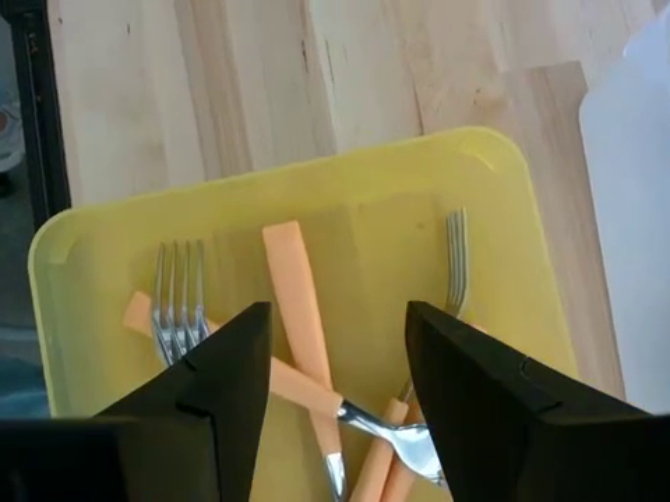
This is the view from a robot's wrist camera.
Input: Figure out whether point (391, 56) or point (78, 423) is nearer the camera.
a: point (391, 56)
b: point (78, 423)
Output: b
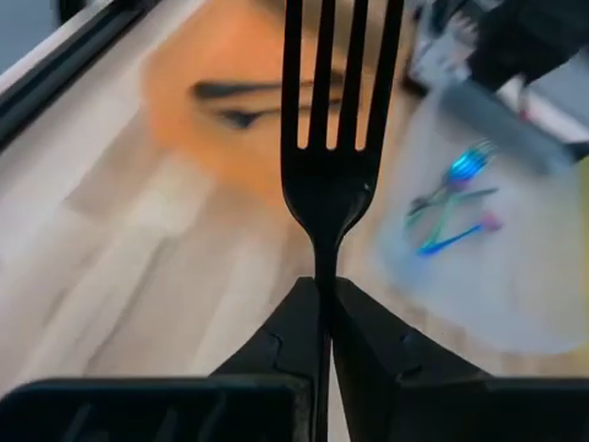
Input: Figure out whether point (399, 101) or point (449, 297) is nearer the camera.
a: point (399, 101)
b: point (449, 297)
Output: b
